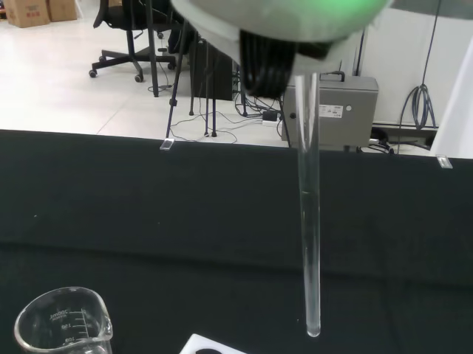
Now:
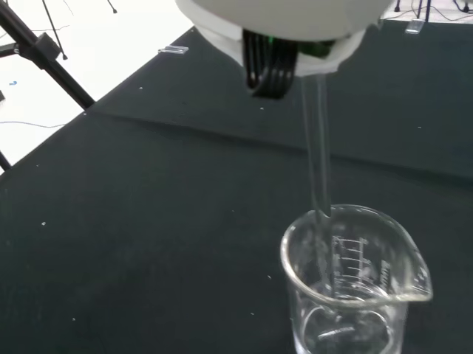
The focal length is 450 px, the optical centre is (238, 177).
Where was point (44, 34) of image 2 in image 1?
out of view
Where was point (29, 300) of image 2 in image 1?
out of view
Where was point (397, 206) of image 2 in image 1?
[134, 283]
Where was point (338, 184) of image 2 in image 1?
[91, 273]
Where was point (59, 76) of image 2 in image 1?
out of view
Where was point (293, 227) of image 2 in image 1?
[26, 308]
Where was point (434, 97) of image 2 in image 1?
[170, 198]
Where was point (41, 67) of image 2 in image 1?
out of view
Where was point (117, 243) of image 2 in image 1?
out of view
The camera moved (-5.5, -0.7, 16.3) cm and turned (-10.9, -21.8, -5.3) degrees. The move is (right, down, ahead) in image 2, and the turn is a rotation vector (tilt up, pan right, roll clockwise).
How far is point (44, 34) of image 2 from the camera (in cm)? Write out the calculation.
In image 1: out of view, so can't triangulate
Depth ≈ 56.8 cm
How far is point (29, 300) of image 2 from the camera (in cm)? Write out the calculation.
In image 1: out of view, so can't triangulate
Depth ≈ 36.0 cm
